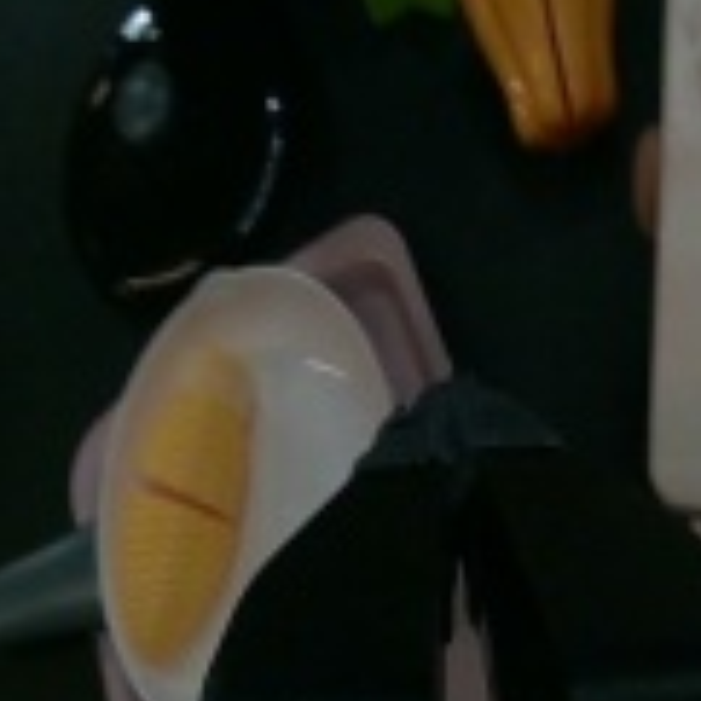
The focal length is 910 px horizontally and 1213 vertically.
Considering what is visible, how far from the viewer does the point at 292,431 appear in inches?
13.15

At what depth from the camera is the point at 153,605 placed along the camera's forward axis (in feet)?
1.086

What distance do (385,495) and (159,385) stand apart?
258mm

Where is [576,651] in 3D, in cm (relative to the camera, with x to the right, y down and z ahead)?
(1.9, 1.9, 7.7)

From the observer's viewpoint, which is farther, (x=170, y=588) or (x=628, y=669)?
(x=170, y=588)

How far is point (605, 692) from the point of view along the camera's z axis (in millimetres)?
73

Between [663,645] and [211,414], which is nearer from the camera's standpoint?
[663,645]

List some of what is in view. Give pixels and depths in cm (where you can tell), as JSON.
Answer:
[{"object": "corn", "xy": [188, 506], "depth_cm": 33.3}, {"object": "yellow bell pepper", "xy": [541, 20]}]

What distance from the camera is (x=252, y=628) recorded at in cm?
8.2

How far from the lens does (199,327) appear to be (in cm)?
35.2

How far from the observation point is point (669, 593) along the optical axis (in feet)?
0.269

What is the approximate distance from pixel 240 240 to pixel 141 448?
0.081 m

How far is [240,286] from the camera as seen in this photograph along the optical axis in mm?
348

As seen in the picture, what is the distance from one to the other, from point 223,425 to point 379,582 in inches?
10.03

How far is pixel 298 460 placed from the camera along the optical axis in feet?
1.086

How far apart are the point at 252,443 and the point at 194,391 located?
0.027m

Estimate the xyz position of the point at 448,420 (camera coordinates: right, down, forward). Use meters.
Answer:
(0.014, 0.007, 0.124)
